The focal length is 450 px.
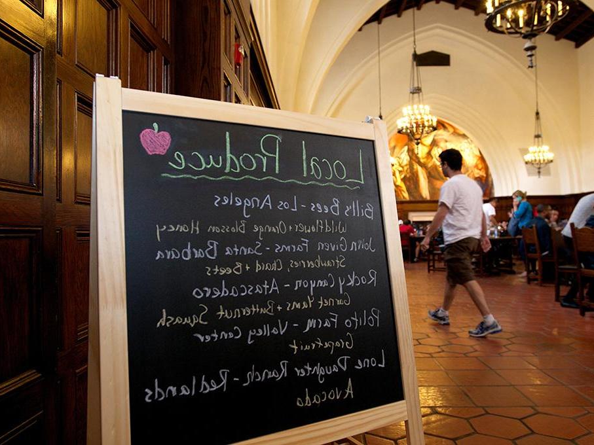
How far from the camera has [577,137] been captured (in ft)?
45.7

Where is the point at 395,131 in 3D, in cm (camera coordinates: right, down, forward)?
(350, -326, 1584)

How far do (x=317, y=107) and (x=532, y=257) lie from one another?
9.41 m

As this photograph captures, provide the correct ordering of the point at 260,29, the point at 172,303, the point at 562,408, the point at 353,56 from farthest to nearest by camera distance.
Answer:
the point at 353,56
the point at 260,29
the point at 562,408
the point at 172,303

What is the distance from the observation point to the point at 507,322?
4221 mm

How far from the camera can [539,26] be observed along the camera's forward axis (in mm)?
5956

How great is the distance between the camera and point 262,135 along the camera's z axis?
52.4 inches

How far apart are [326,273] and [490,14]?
617 cm

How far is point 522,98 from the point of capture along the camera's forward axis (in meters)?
14.9

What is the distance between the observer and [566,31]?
515 inches

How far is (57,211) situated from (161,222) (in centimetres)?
49

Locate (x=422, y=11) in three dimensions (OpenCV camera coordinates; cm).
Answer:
(410, -688, 1446)

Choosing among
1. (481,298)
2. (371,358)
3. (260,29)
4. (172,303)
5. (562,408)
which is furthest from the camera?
(260,29)

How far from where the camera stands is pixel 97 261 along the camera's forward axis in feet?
3.41

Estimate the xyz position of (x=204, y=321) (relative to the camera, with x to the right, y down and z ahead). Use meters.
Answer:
(-0.24, 0.25, 1.14)

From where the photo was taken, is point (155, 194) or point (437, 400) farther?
point (437, 400)

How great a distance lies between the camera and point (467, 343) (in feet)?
11.4

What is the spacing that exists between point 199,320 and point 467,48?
16.0 metres

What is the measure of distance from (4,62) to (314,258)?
3.18 feet

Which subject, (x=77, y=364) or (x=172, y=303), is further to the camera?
(x=77, y=364)

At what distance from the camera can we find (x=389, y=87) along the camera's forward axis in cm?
1519

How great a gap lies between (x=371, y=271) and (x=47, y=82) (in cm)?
111

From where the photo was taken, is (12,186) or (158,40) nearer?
(12,186)
